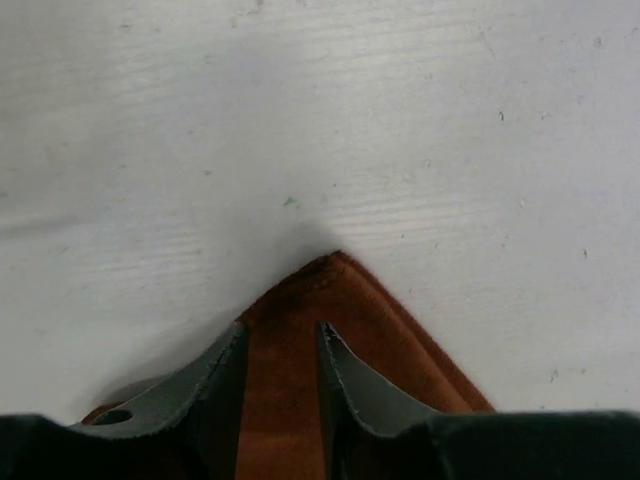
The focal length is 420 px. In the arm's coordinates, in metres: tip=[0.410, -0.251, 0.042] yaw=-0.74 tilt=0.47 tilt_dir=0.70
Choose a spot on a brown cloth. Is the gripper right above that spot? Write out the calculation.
Brown cloth: pixel (277, 428)
Going straight down, the gripper lands at: (280, 295)
Offset right in the image ~ -0.002 m
Offset up in the image ~ -0.067 m
Image right, in the arm's axes = (cos(yaw), sin(yaw)) = (cos(-0.74), sin(-0.74)) = (0.738, -0.674)
Image up, in the arm's axes = (-sin(yaw), cos(yaw)) = (0.674, 0.738)
Move = offset right * image right + offset up * image up = -0.002 * (0.738, -0.674) + (-0.067) * (0.674, 0.738) = (-0.047, -0.048) m
Target = tip + move = (0.410, -0.251) + (-0.047, -0.048) = (0.363, -0.299) m
Length of the move = sqrt((-0.047)**2 + (-0.048)**2) = 0.067 m
Lined up (within 0.02 m)? 0.067 >= 0.02, so no
